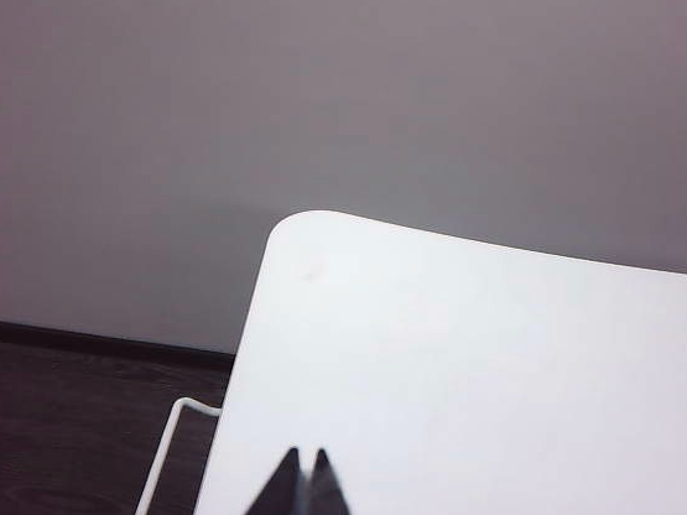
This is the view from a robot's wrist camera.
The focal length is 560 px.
closer to camera: pixel (485,167) or pixel (207,260)? pixel (485,167)
Check whether the distance from the camera to pixel (678,405) exceeds 200 mm. yes
Tell me the distance from the viewpoint to pixel (90,256). [mm] about 1065 mm
